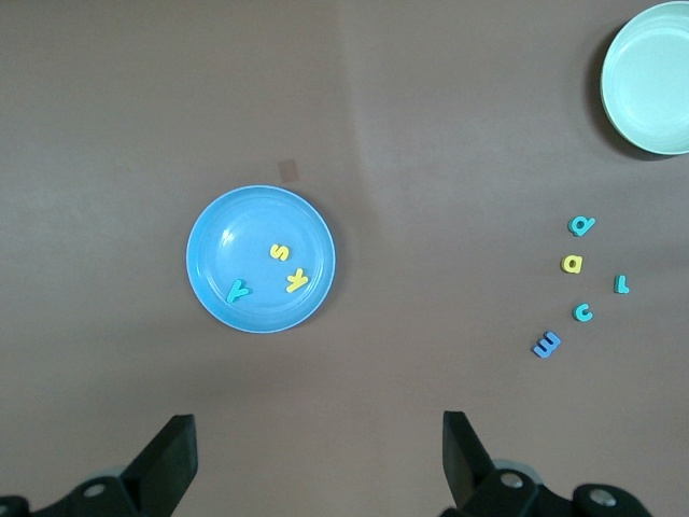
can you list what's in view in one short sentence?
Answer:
there's a blue plate, a pale green dish, some small colorful letters and two black gripper parts.
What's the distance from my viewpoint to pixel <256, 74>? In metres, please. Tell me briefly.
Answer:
Roughly 0.558 m from the viewpoint.
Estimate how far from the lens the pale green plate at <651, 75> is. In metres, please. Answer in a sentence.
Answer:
It's about 0.564 m away.
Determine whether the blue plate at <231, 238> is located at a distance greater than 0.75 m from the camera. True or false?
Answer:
False.
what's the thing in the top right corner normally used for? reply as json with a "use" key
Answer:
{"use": "holding or serving food"}
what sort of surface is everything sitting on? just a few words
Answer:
a plain grayish-brown surface
